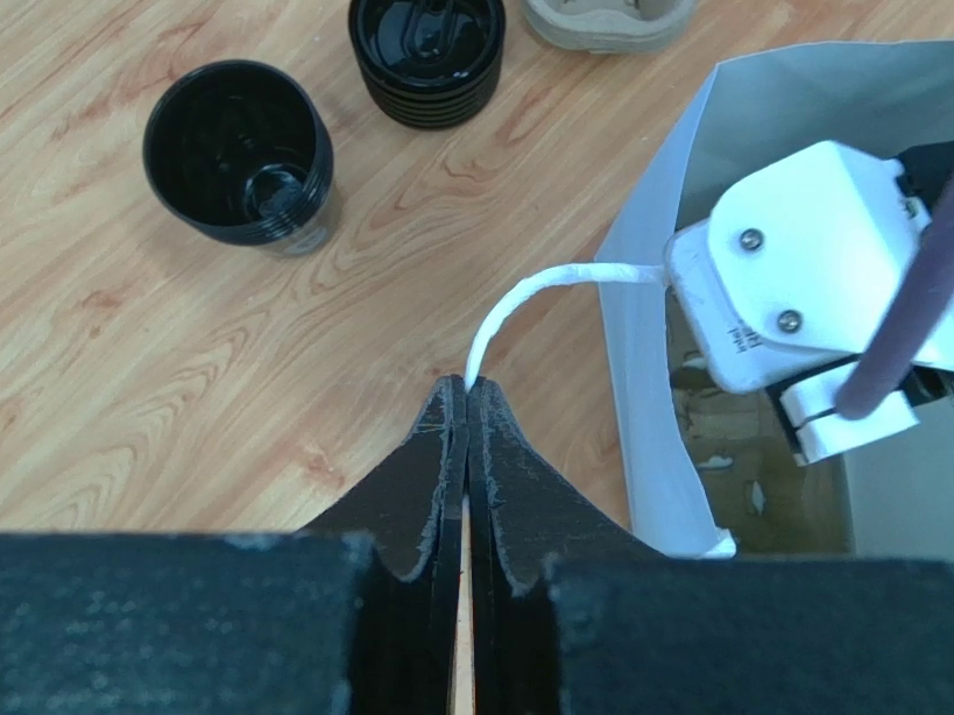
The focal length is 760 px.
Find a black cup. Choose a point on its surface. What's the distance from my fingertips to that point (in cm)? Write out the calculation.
Where the fingertips would meet: at (468, 400), depth ≈ 14.9 cm
Black cup: at (235, 131), depth ≈ 42.1 cm
Ahead = object depth - fingertip depth = 42.1 - 14.9 = 27.2 cm
Right of the fingertips ≈ -13.1 cm
Down from the fingertips ≈ -11.5 cm
Total distance = sqrt(ahead^2 + right^2 + down^2) = sqrt(27.2^2 + (-13.1)^2 + (-11.5)^2) = 32.3 cm
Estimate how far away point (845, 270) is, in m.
0.17
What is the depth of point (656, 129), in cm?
49.8
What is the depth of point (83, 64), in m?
0.51
